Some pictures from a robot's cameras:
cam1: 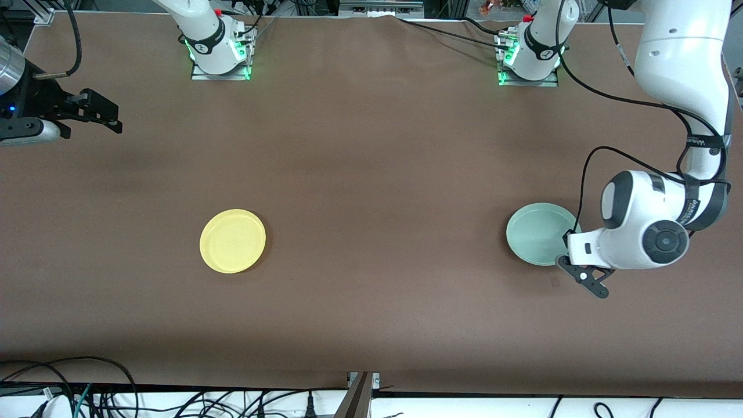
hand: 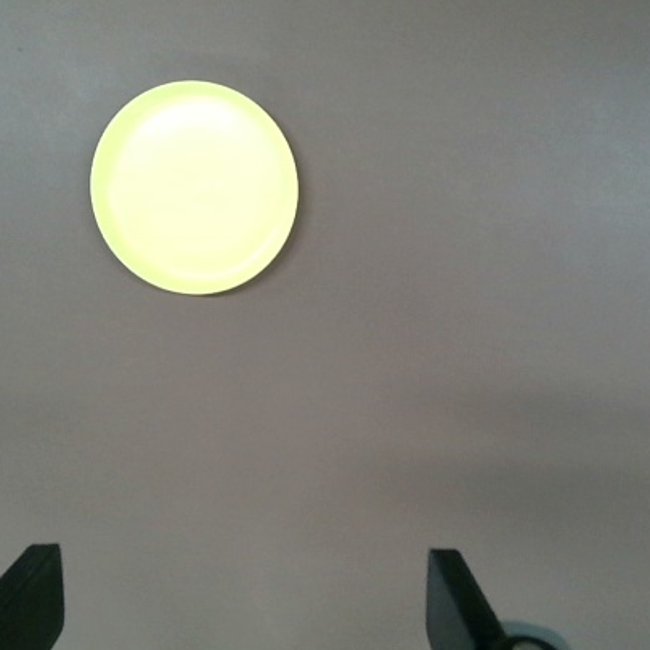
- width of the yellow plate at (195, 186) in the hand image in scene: 18.7 centimeters
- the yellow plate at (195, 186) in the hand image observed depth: 56.5 centimeters
